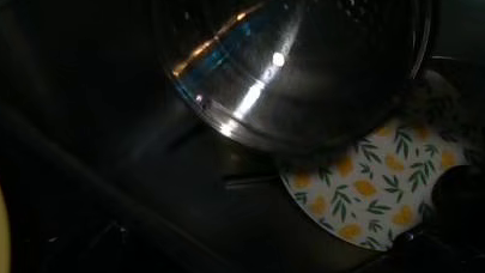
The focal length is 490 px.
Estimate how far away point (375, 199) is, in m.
0.386
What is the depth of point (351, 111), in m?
0.293
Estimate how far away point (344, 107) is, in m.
0.295
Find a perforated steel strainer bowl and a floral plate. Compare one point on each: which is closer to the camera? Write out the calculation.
Perforated steel strainer bowl: pixel (293, 4), depth ≈ 30.1 cm
Floral plate: pixel (370, 195), depth ≈ 38.7 cm
Compare the depths: 30.1 < 38.7
Answer: perforated steel strainer bowl
